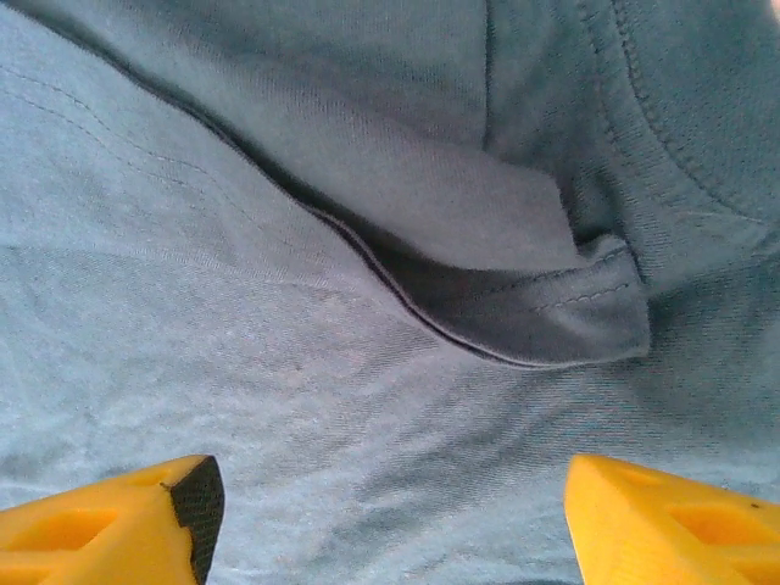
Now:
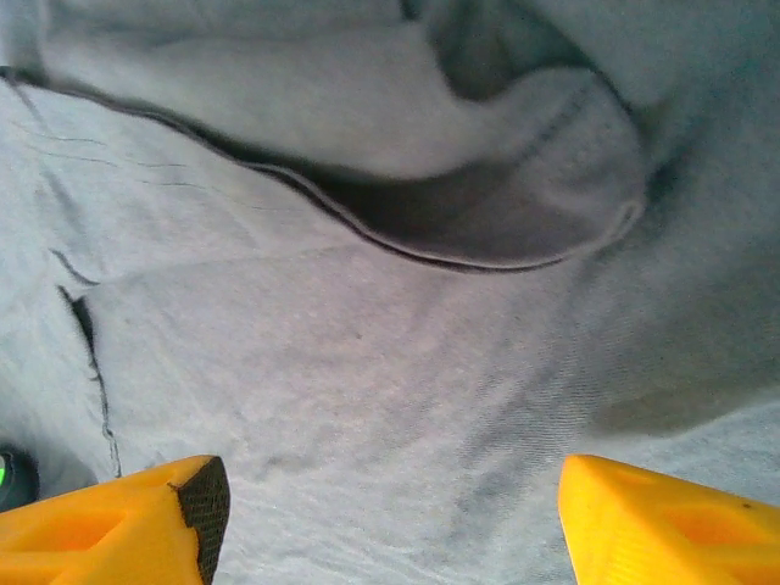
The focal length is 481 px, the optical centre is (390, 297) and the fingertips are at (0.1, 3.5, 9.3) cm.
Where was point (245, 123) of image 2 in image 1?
[330, 175]
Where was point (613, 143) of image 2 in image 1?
[626, 297]
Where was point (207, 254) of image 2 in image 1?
[166, 255]
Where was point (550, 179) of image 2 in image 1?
[564, 303]
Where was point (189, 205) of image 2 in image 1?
[172, 202]
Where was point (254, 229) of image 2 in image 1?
[244, 250]
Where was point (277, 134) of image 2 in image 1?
[362, 198]
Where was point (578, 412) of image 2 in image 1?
[511, 475]
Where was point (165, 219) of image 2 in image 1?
[125, 205]
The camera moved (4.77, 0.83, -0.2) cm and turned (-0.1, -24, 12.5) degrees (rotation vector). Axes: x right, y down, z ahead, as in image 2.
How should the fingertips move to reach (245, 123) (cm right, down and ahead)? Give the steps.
Same point in image 1: (330, 175)
Lens distortion: small
Without the rotation = (330, 175) rotated by (0.1, 24, -12.5) degrees = (508, 165)
Disparity in x = 508 - 245 = 263 px
Pixels from centre = 508 - 390 = 118 px
Depth = (focal length · move right - pixels from centre · move ahead) / disparity = (481 · 4.77 - 118 · (-0.2)) / 263 = (2294.37 - (-23.6)) / 263 = 2317.97 / 263 = 8.8 cm
Right of the camera = (x - centre x) · depth / focal length = (245 - 390) · 8.8 / 481 = -2.7 cm
Down from the camera = (y - centre y) · depth / focal length = (123 - 297) · 8.8 / 481 = -3.2 cm
Offset = (right, down, depth) - fingertips = (-2.7, -3.2, 8.8) - (0.1, 3.5, 9.3) = (-2.8, -6.7, -0.5) cm
Would closing now pinch that exact spot? no
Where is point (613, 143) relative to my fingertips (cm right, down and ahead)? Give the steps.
Same point in image 1: (626, 297)
Lens distortion: small
Without the rotation = (626, 297) rotated by (0.1, 24, -12.5) degrees = (955, 197)
Disparity in x = 955 - 613 = 342 px
Pixels from centre = 955 - 390 = 565 px
Depth = (focal length · move right - pixels from centre · move ahead) / disparity = (481 · 4.77 - 565 · (-0.2)) / 342 = (2294.37 - (-113)) / 342 = 2407.37 / 342 = 7.0 cm
Right of the camera = (x - centre x) · depth / focal length = (613 - 390) · 7.0 / 481 = 3.2 cm
Down from the camera = (y - centre y) · depth / focal length = (143 - 297) · 7.0 / 481 = -2.2 cm
Offset = (right, down, depth) - fingertips = (3.2, -2.2, 7.0) - (0.1, 3.5, 9.3) = (3.1, -5.7, -2.3) cm
Would closing now pinch that exact spot? no
